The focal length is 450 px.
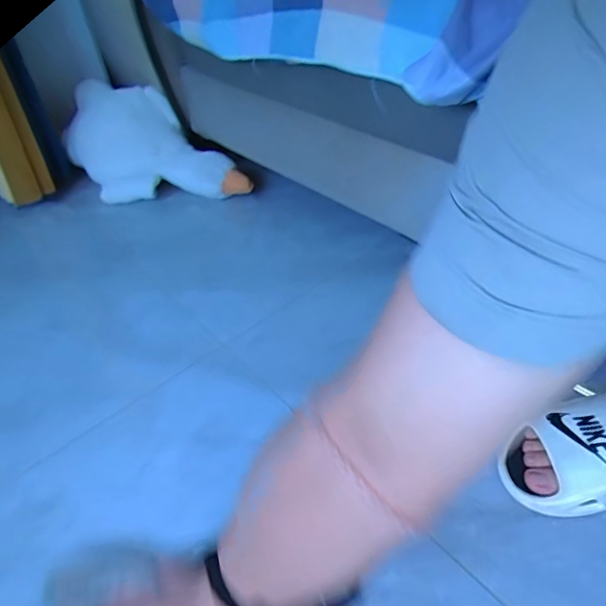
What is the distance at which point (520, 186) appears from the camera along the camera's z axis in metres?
0.17

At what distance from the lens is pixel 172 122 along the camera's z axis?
1047 mm

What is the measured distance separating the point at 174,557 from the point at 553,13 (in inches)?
21.02

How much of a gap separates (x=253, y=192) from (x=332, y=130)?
397 millimetres

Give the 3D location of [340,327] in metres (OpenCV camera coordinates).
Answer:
(0.063, 0.042, 0.764)

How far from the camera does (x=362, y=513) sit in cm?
25.2

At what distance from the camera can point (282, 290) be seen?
2.766ft

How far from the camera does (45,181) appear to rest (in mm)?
1034

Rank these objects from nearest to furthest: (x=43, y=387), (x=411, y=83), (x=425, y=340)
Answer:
(x=425, y=340) → (x=411, y=83) → (x=43, y=387)

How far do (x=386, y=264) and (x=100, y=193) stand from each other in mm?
718

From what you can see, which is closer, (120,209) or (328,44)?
(328,44)

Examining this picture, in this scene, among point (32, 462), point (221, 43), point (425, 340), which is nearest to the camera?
point (425, 340)

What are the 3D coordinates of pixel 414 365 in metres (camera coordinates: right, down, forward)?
(0.053, 0.029, 0.212)

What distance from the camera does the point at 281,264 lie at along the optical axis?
898 mm

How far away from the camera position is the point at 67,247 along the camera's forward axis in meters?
1.00

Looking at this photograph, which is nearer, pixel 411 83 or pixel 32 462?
pixel 411 83

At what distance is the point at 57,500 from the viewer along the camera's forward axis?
1.820ft

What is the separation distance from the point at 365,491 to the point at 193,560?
0.32m

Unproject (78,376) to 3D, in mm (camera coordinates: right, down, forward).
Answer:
(-334, 109, 668)

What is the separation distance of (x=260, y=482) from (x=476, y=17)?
509 millimetres

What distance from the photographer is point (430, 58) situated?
19.56 inches

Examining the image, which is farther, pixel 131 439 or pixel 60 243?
pixel 60 243

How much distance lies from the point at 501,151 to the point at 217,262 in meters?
0.82
